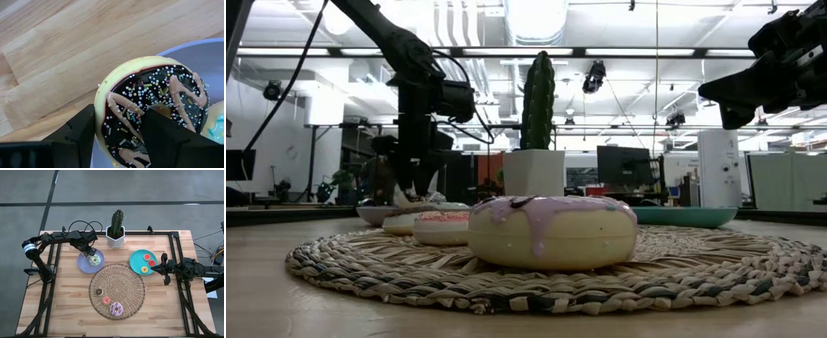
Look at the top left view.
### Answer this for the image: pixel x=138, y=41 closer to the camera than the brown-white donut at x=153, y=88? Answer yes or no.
no

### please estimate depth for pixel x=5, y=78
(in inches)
approx. 6.3 inches

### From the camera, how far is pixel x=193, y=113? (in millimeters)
approx. 100 millimeters

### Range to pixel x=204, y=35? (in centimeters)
approx. 13.4 centimeters

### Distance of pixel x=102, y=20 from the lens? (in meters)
approx. 0.142 meters

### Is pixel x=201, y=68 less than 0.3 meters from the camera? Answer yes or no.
yes

